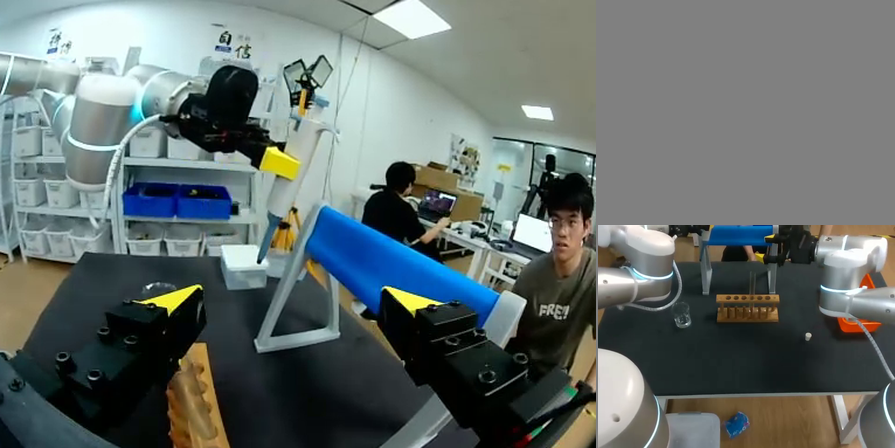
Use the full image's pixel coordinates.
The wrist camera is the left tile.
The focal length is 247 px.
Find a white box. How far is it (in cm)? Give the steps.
Location: (243, 271)
Endpoints: (221, 267), (268, 267)
Size in the image = 268 - 221 = 47 px
Actual size ≈ 11.2 cm
Depth = focal length · actual size / size in the image = 247 · 11.2 / 47 = 58.9 cm
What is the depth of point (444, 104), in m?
3.25
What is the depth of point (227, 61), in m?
2.04
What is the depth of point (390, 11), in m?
1.66
